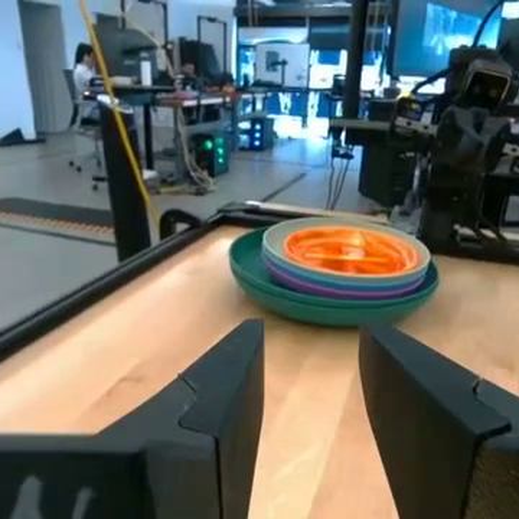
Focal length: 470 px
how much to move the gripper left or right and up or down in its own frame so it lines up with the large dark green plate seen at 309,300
right by 3.0cm, then down by 14.4cm
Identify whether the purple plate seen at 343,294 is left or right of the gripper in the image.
right
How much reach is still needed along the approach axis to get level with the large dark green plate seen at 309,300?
34.2cm
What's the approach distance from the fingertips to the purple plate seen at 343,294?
35.0cm
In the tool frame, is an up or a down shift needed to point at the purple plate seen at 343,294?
down
